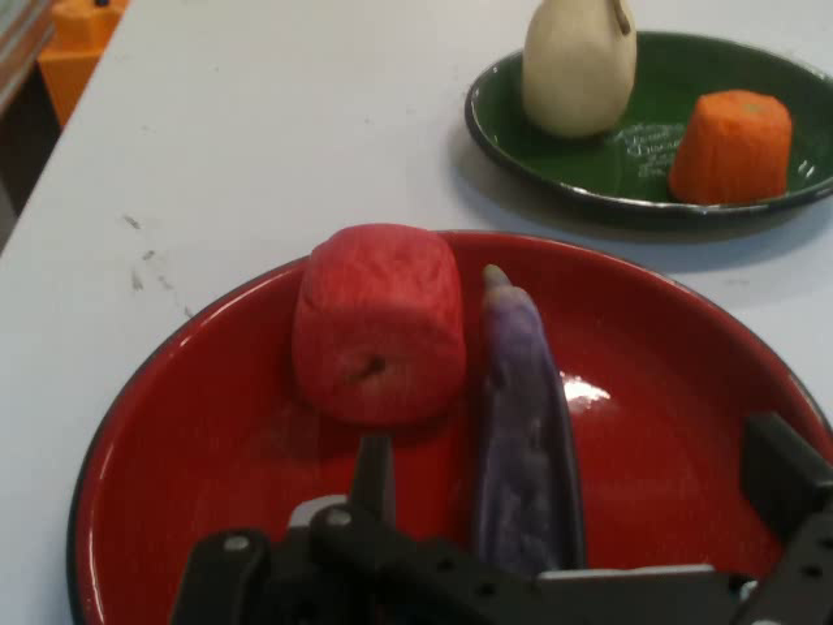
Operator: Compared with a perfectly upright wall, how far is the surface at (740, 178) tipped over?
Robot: Approx. 15 deg
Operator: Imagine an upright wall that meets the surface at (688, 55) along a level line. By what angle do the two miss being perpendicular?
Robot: Approx. 41 deg
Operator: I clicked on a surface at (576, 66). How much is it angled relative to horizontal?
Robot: Approx. 79 deg
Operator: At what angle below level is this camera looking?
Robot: Approx. 40 deg
